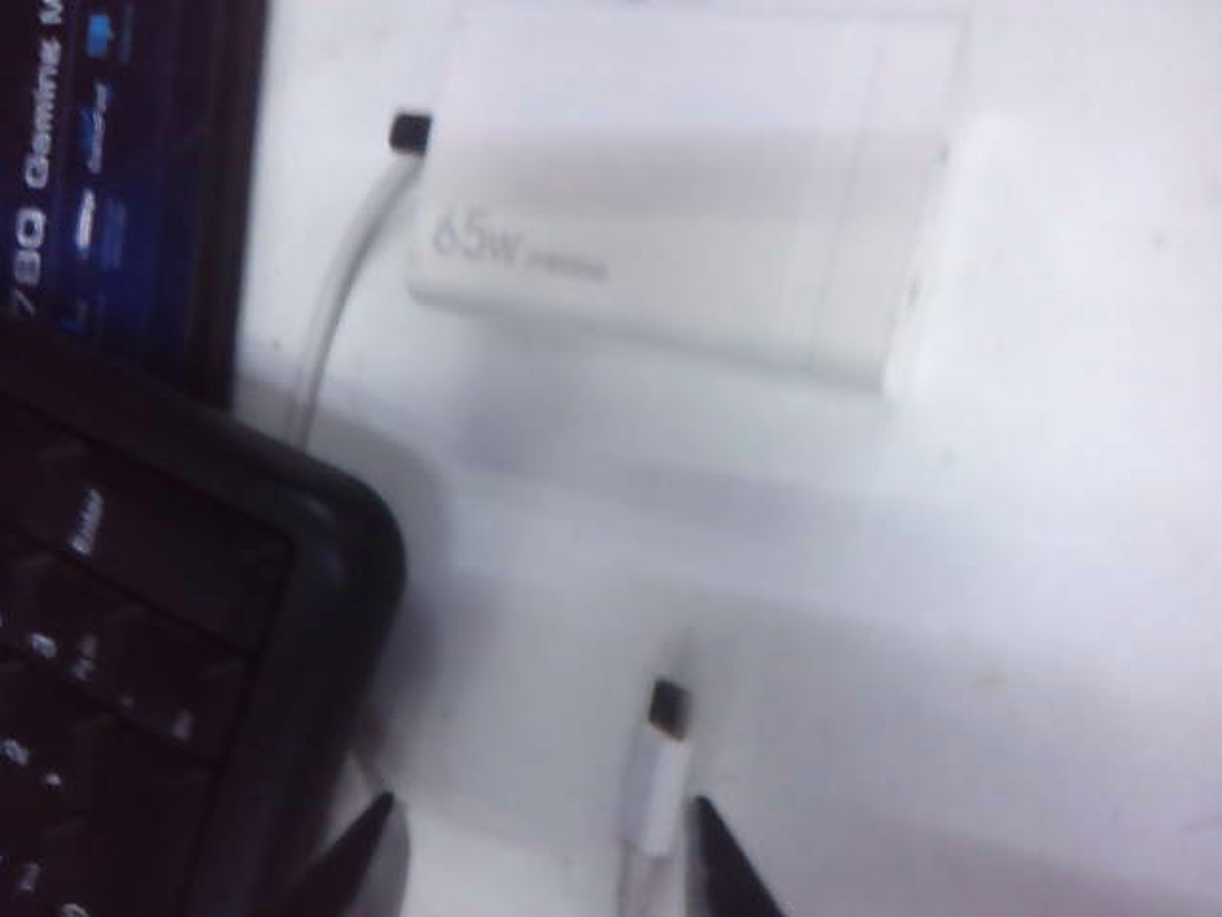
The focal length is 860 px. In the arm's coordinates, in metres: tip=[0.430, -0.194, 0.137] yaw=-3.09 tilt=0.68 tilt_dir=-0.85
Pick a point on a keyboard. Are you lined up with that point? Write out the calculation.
Keyboard: at (201, 581)
Where the gripper would land if it went straight down: (690, 712)
Offset right in the picture ≈ -0.061 m
Offset up in the picture ≈ 0.019 m
Picture right, in the arm's axes = (cos(yaw), sin(yaw)) = (cos(-3.09), sin(-3.09)) = (-0.999, -0.052)
Picture up, in the arm's axes = (-sin(yaw), cos(yaw)) = (0.052, -0.999)
Move = offset right · picture right + offset up · picture up = -0.061 · (-0.999, -0.052) + 0.019 · (0.052, -0.999) = (0.062, -0.016) m
New position = tip + move = (0.430, -0.194) + (0.062, -0.016) = (0.492, -0.210) m
Distance to move = √(0.062² + (-0.016)²) = 0.064 m
Lined up (within 0.02 m)? 0.064 ≥ 0.02, so no
